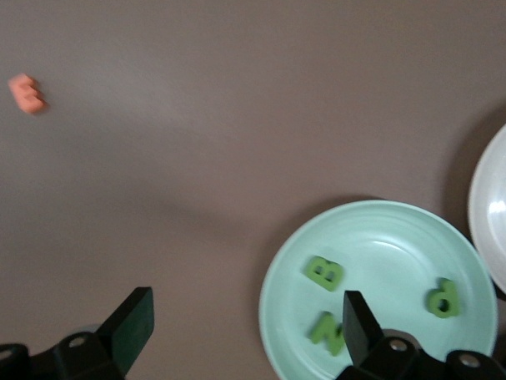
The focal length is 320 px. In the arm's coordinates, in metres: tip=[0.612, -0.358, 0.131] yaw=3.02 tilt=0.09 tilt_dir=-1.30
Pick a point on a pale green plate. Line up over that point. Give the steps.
Pale green plate: at (391, 239)
Where the gripper would land: (264, 249)
Gap right in the picture ≈ 0.116 m
Gap up in the picture ≈ 0.009 m
Picture right, in the arm's axes = (cos(yaw), sin(yaw)) = (cos(3.02), sin(3.02)) = (-0.993, 0.121)
Picture up, in the arm's axes = (-sin(yaw), cos(yaw)) = (-0.121, -0.993)
Move = gap right × picture right + gap up × picture up = 0.116 × (-0.993, 0.121) + 0.009 × (-0.121, -0.993) = (-0.116, 0.005) m
New position = tip + move = (0.612, -0.358) + (-0.116, 0.005) = (0.496, -0.353) m
Distance to move = √((-0.116)² + 0.005²) = 0.116 m
Lined up before the move (within 0.02 m)? 0.116 ≥ 0.02, so no
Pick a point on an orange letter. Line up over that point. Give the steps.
Orange letter: at (27, 93)
Where the gripper would land: (264, 249)
Gap right in the picture ≈ -0.223 m
Gap up in the picture ≈ 0.152 m
Picture right, in the arm's axes = (cos(yaw), sin(yaw)) = (cos(3.02), sin(3.02)) = (-0.993, 0.121)
Picture up, in the arm's axes = (-sin(yaw), cos(yaw)) = (-0.121, -0.993)
Move = gap right × picture right + gap up × picture up = -0.223 × (-0.993, 0.121) + 0.152 × (-0.121, -0.993) = (0.203, -0.178) m
New position = tip + move = (0.612, -0.358) + (0.203, -0.178) = (0.815, -0.536) m
Distance to move = √(0.203² + (-0.178)²) = 0.270 m
Lined up before the move (within 0.02 m)? 0.270 ≥ 0.02, so no
